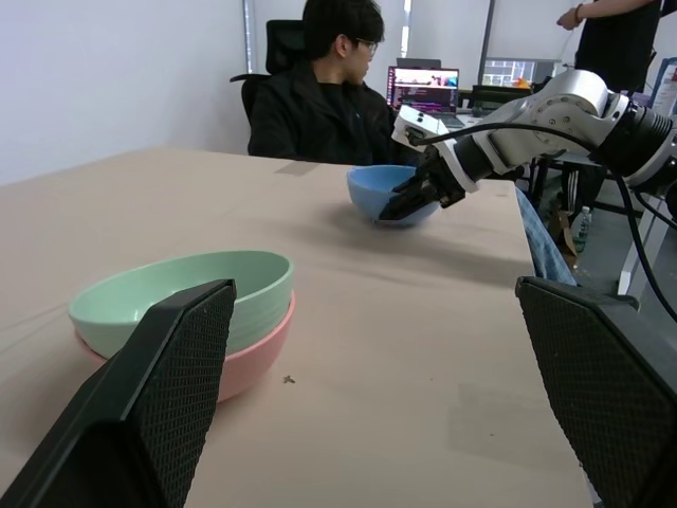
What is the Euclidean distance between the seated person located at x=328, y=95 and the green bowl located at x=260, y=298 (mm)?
Best guess: 905 mm.

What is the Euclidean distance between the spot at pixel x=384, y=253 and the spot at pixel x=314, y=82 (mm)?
Best guess: 704 mm.

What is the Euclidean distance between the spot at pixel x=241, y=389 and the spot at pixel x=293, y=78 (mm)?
Best guess: 930 mm.

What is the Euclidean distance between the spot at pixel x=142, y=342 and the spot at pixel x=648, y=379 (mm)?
Best guess: 79 mm.

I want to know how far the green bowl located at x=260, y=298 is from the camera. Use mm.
234 mm from the camera.

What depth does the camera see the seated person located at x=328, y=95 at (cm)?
Approximately 103.4 cm.

